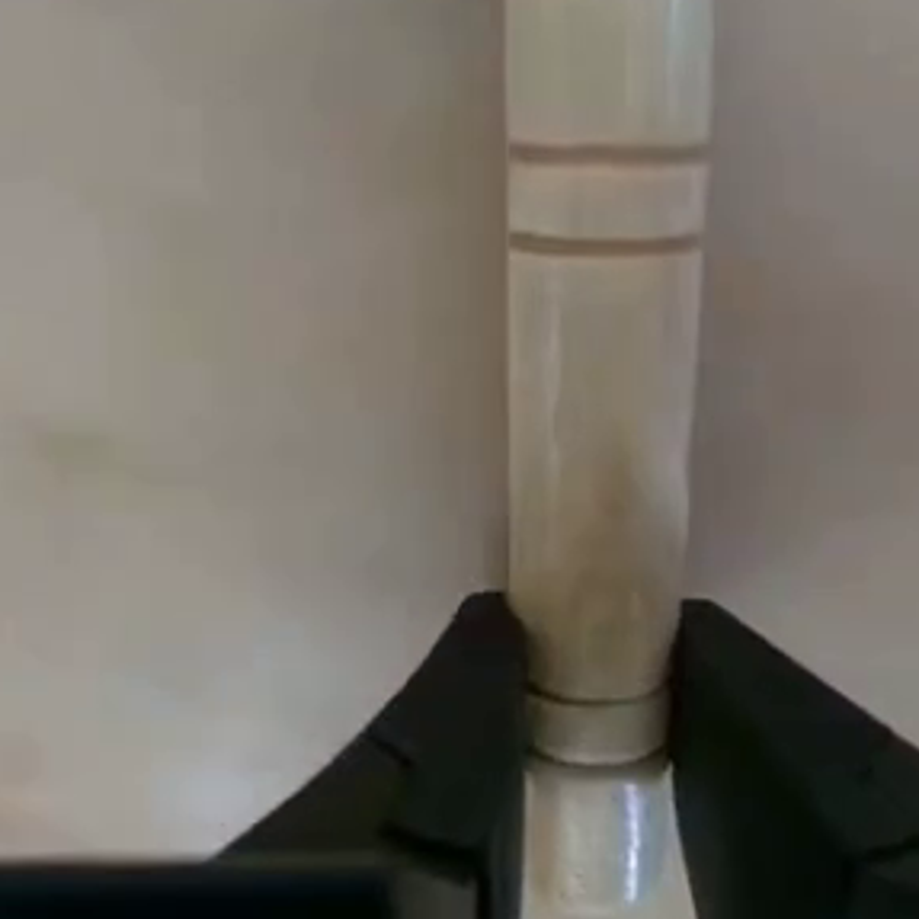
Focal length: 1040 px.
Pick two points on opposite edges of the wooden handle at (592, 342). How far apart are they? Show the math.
Physical span ≈ 1.6 cm
Endpoints: (510, 342), (696, 342)
Span in pixels = 696 − 510 = 186 px
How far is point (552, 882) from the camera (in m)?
0.105
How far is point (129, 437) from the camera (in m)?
0.109
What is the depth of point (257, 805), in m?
0.128
